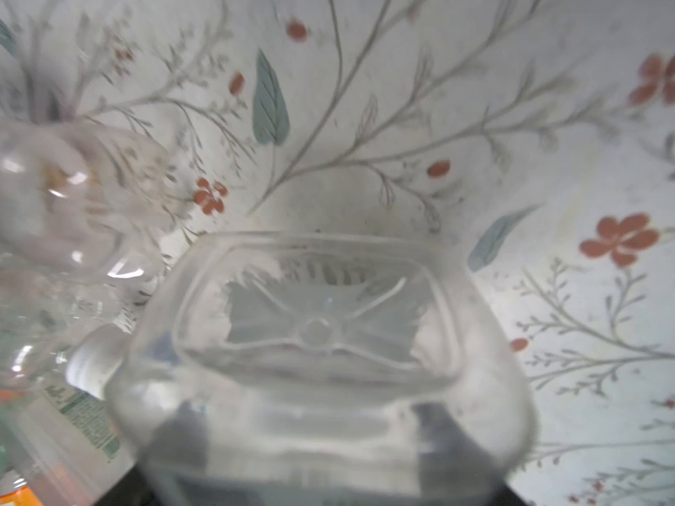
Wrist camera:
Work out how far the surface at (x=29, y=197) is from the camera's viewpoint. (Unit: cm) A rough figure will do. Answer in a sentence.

The surface at (x=29, y=197) sits about 10 centimetres away.

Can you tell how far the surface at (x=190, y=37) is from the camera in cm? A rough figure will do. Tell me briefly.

Approximately 11 centimetres.

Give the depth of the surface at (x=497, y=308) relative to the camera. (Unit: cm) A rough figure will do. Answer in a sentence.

I'd say 13 centimetres.

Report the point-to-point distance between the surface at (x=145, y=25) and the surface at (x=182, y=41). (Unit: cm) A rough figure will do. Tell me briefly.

approx 2 centimetres

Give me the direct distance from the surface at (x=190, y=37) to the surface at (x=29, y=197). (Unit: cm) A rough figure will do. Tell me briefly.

~9 centimetres

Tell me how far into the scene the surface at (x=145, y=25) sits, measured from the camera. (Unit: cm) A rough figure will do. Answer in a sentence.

The surface at (x=145, y=25) sits about 11 centimetres away.

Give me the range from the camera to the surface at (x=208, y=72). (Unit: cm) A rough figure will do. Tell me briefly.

Estimated at 12 centimetres.

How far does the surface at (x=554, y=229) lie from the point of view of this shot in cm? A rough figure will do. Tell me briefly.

11 centimetres or so.

